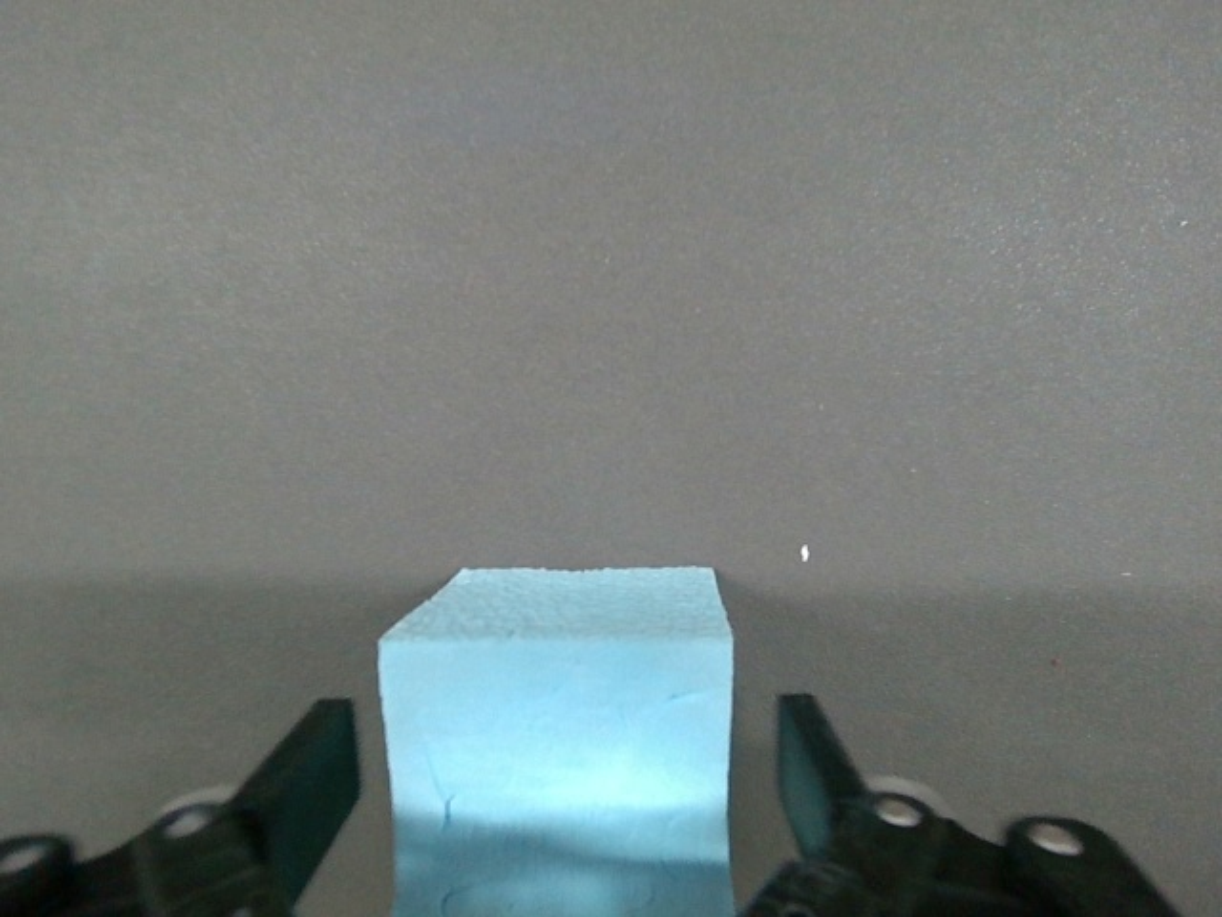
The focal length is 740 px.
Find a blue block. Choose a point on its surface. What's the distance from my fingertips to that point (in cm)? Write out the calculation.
Where the fingertips would meet: pixel (570, 746), depth ≈ 16.4 cm
Blue block: pixel (558, 702), depth ≈ 13.4 cm
Forward = object depth − fingertip depth = 13.4 − 16.4 = -3.0 cm
Right of the fingertips ≈ 0.0 cm
Down from the fingertips ≈ -2.0 cm
Distance = √(forward² + right² + down²) = √((-3.0)² + 0.0² + (-2.0)²) = 3.6 cm
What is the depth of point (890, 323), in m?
0.169
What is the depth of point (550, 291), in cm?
17.1
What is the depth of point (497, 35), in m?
0.168
